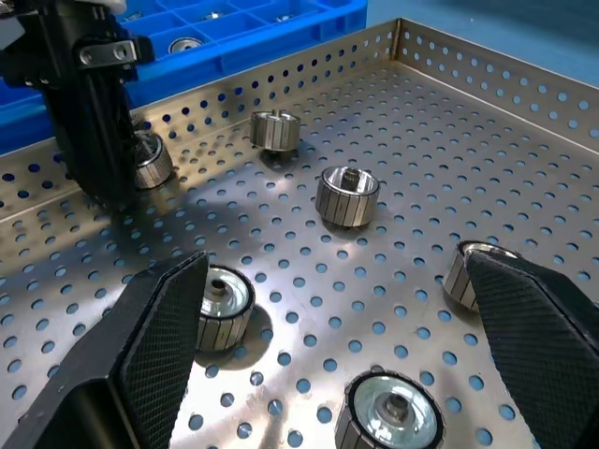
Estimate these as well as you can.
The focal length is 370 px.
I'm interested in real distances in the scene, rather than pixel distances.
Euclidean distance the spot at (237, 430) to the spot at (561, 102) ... 0.309 metres
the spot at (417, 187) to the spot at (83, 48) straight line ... 0.204 metres
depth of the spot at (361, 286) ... 0.195 metres
